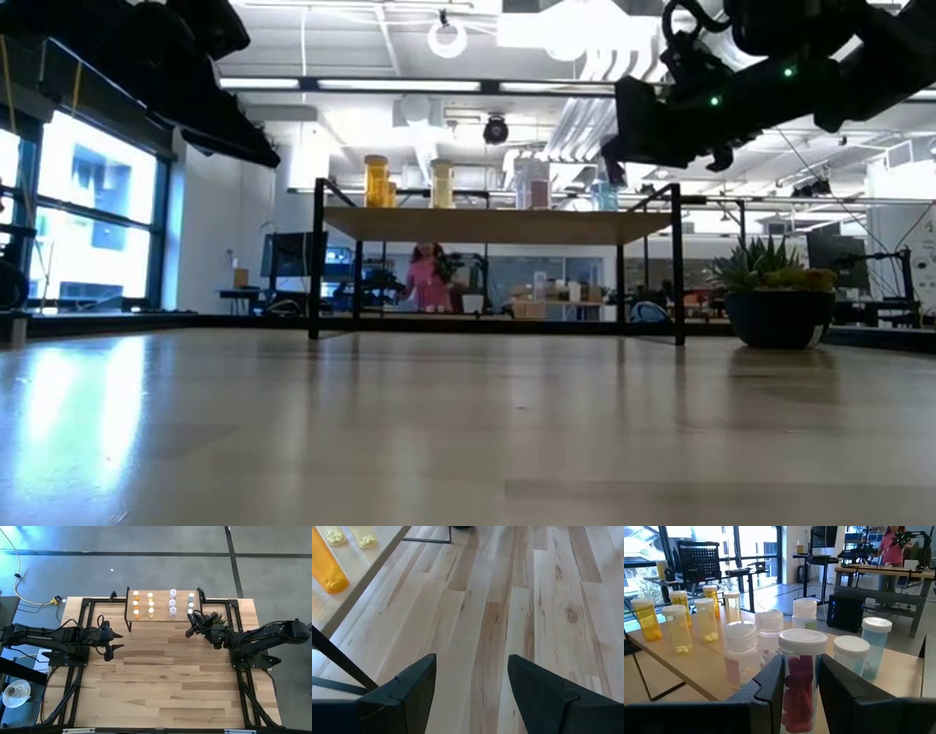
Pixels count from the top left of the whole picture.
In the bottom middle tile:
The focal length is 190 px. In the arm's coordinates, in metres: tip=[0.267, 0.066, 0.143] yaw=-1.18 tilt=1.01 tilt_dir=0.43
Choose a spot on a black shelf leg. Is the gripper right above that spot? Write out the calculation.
Black shelf leg: pixel (323, 646)
Where the gripper would land: (474, 725)
Gap right in the image ≈ -0.121 m
Gap up in the image ≈ 0.030 m
Image right, in the arm's axes = (cos(yaw), sin(yaw)) = (cos(-1.18), sin(-1.18)) = (0.381, -0.925)
Image up, in the arm's axes = (-sin(yaw), cos(yaw)) = (0.925, 0.381)
Move = gap right · image right + gap up · image up = -0.121 · (0.381, -0.925) + 0.030 · (0.925, 0.381) = (-0.018, 0.123) m
New position = tip + move = (0.267, 0.066) + (-0.018, 0.123) = (0.249, 0.189) m
Distance to move = √((-0.018)² + 0.123²) = 0.124 m
Lined up (within 0.02 m)? 0.124 ≥ 0.02, so no
